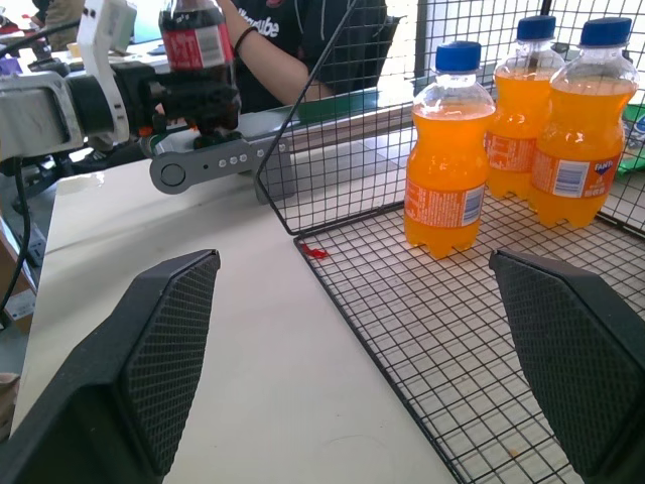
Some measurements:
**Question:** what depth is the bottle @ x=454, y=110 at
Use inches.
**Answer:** 10.8 in.

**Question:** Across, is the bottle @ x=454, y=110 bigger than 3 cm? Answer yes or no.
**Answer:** yes

